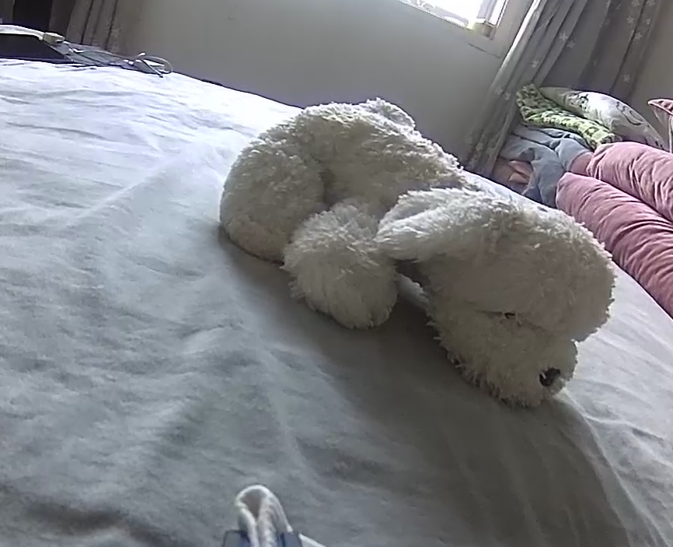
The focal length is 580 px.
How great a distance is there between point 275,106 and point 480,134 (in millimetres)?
1244

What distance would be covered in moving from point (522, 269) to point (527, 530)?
0.469 feet

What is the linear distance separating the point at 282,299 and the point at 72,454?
177 millimetres

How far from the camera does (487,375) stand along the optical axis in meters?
0.322

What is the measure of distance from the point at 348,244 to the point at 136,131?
0.388 metres

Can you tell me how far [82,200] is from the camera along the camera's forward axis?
1.194ft

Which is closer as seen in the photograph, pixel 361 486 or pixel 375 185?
pixel 361 486

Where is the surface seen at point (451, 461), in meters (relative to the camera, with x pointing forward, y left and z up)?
(0.248, -0.053, -0.082)

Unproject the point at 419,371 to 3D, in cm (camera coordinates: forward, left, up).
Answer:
(31.4, -4.6, -5.2)

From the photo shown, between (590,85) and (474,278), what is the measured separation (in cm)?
237.0

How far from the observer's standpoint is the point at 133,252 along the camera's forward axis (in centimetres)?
31.4

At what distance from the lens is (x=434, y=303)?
341mm

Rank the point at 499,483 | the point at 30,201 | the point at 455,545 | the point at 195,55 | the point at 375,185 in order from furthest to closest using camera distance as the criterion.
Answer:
the point at 195,55 > the point at 375,185 > the point at 30,201 > the point at 499,483 > the point at 455,545

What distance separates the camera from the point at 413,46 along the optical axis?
7.439 feet

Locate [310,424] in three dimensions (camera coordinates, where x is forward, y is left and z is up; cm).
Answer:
(23.1, 1.0, -6.1)

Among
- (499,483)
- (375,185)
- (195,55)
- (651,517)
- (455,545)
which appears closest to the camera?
(455,545)

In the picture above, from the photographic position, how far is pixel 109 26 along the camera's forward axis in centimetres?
201.3

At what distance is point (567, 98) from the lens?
1.990 m

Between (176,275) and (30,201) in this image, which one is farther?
(30,201)

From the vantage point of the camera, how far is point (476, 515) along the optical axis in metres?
0.220

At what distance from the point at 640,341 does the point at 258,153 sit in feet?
1.650

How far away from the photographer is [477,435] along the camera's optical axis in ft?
0.913

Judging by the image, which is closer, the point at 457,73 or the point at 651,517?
the point at 651,517
